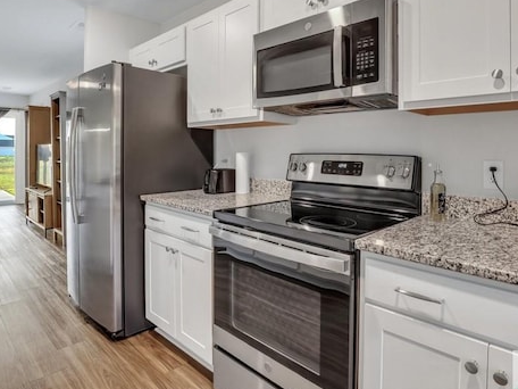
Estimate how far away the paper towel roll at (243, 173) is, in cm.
248.2
